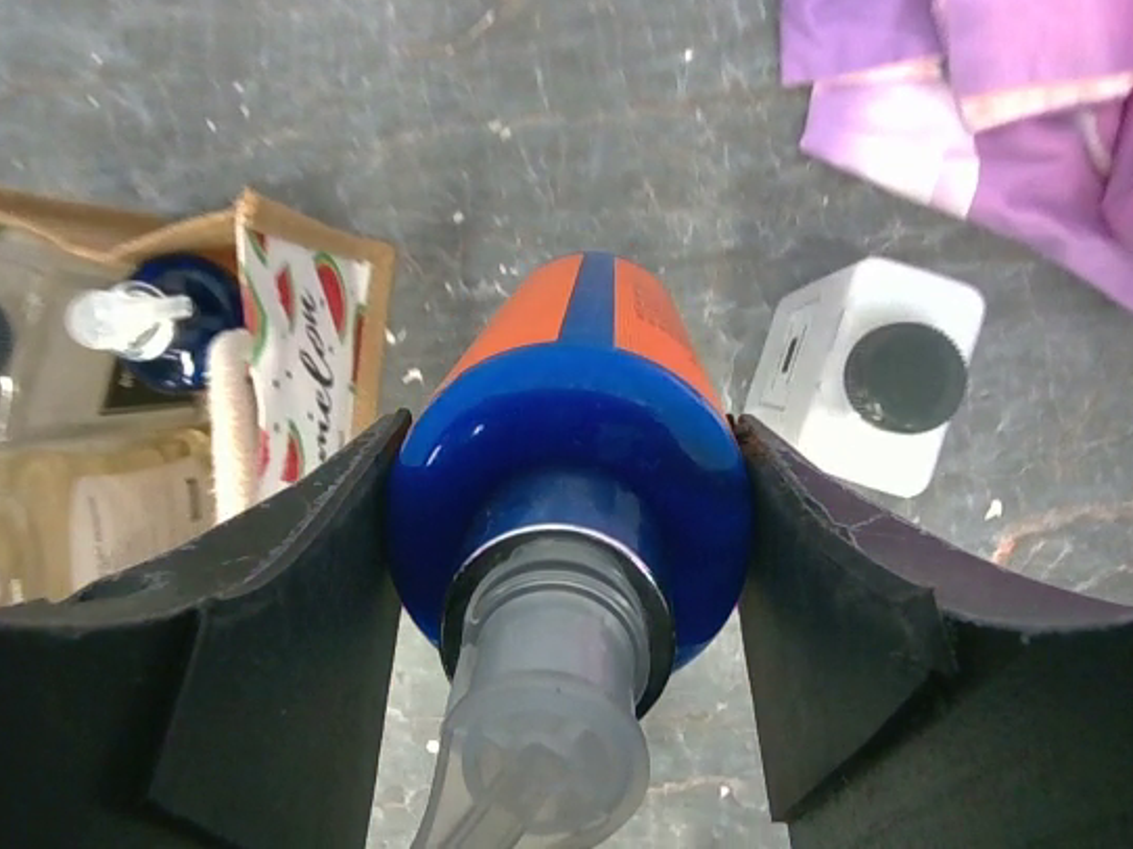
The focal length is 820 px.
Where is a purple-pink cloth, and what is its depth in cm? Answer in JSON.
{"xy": [1019, 17], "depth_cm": 37.9}
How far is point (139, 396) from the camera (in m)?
0.36
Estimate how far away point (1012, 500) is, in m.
0.42
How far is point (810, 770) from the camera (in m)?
0.09
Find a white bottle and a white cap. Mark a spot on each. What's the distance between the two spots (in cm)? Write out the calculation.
White bottle: pixel (864, 358), depth ≈ 26.2 cm
White cap: pixel (126, 320), depth ≈ 27.3 cm
Offset across the image ≈ 24.4 cm
Depth offset = 27.3 - 26.2 = 1.1 cm
Distance = √(offset across the image² + depth offset²) = √(24.4² + 1.1²) = 24.4 cm
